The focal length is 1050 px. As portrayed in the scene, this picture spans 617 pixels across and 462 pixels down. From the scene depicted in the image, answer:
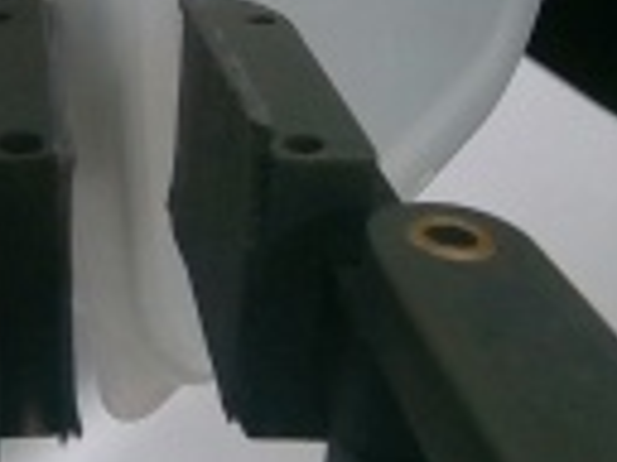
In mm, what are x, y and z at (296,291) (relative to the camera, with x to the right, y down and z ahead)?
(-1, 5, 86)

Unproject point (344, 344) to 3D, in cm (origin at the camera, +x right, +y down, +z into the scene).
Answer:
(0.2, 0.9, 8.5)

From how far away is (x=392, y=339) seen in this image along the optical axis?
0.074 meters

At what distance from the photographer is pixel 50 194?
79mm

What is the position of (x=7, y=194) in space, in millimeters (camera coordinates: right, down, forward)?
(-23, -3, 78)

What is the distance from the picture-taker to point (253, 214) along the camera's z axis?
8.4 cm

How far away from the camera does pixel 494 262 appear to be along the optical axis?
79mm

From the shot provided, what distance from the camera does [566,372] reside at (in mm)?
68

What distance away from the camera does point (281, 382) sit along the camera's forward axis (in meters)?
0.090

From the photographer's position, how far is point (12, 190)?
7.8 cm

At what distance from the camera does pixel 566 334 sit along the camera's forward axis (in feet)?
0.238

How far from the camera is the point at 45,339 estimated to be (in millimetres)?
82
